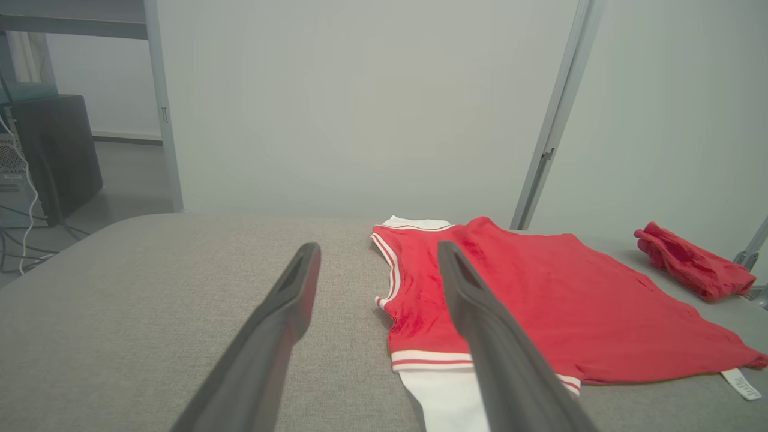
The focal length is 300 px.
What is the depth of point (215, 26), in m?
0.614
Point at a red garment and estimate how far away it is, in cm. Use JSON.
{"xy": [708, 273], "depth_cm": 40.2}
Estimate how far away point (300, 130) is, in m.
0.724
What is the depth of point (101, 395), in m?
0.199
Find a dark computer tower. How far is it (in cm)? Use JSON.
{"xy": [70, 162], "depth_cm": 118.6}
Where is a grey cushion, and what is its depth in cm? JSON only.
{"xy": [123, 317], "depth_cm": 26.2}
